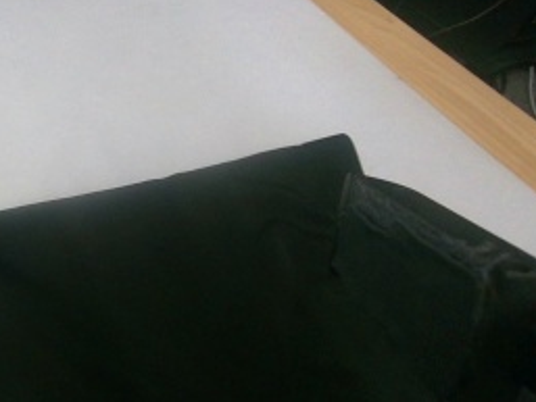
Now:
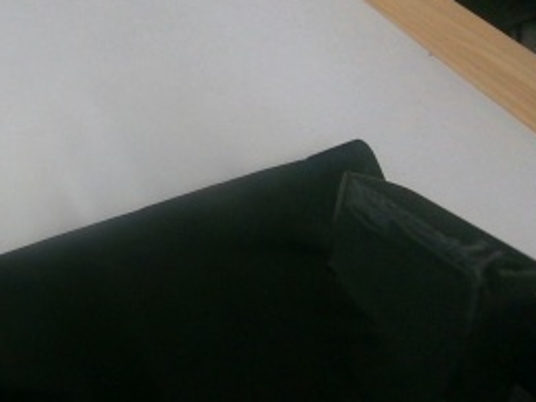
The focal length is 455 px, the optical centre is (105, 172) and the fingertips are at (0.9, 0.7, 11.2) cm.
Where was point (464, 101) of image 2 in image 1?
[423, 116]
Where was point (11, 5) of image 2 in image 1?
[54, 16]
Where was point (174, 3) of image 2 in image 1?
[188, 23]
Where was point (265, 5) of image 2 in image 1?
[264, 30]
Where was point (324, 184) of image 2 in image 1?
[313, 169]
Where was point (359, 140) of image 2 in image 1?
[344, 134]
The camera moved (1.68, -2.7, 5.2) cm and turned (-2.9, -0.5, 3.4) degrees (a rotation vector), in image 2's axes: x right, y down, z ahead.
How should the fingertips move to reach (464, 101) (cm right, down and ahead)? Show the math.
Same point in image 1: (423, 116)
Lens distortion: small
With the camera's turn undone = (423, 116) rotated by (2.9, 0.5, -3.4) degrees = (427, 73)
Disparity in x = 427 - 464 = -37 px
Pixels from centre = 427 - 105 = 322 px
Depth = (focal length · move right - pixels from centre · move ahead) / disparity = (455 · 1.68 - 322 · 5.2) / (-37) = (764.4 - 1674.4) / (-37) = -910 / (-37) = 24.6 cm
Right of the camera ≈ 19.6 cm
Down from the camera ≈ -3.9 cm
From the fingertips = (right, down, depth) - fingertips = (19.6, -3.9, 24.6) - (0.9, 0.7, 11.2) = (18.7, -4.6, 13.4) cm
If I closed now, would that point be between the fingertips? no
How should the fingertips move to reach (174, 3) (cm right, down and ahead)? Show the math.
Same point in image 1: (188, 23)
Lens distortion: small, but the shift is too small to rely on once the turn is undone
Depth ≈ 29.2 cm
Right of the camera = (x - centre x) · depth / focal length = (174 - 105) · 29.2 / 455 = 4.4 cm
Down from the camera = (y - centre y) · depth / focal length = (3 - 172) · 29.2 / 455 = -10.8 cm
From the fingertips = (right, down, depth) - fingertips = (4.4, -10.8, 29.2) - (0.9, 0.7, 11.2) = (3.5, -11.5, 18.0) cm
If I closed now, would that point be between the fingertips? no
